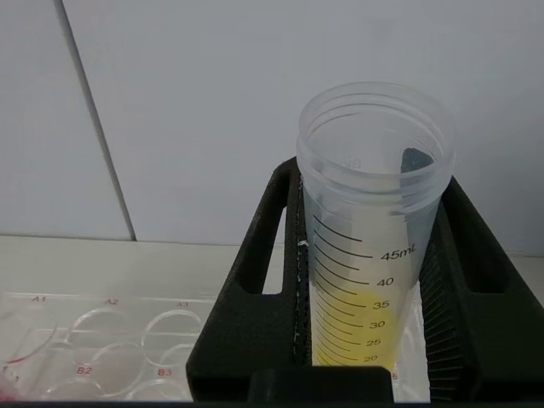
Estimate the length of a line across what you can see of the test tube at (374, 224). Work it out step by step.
Physical size ≈ 3.1 cm
Edges: (305, 221), (431, 228)
Size in pixels = √((431 − 305)² + (228 − 221)²) = 126 px
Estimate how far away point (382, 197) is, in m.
0.090
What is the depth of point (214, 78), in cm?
24.4
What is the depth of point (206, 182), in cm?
29.9
